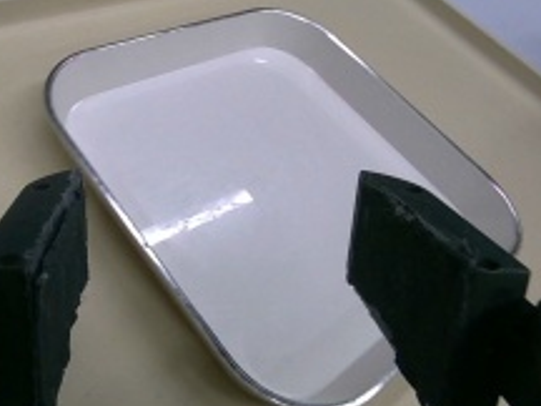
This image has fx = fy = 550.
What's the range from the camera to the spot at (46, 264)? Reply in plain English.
Estimated at 7.2 centimeters.
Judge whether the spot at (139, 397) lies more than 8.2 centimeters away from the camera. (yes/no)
Yes
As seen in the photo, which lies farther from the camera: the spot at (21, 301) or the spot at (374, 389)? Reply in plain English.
The spot at (374, 389) sits farther back.
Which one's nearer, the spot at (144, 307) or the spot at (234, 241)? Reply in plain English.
The spot at (144, 307) is closest.
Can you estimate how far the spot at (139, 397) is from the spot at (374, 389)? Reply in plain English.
That's roughly 7.2 centimeters.
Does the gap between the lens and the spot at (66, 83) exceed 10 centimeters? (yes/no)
Yes
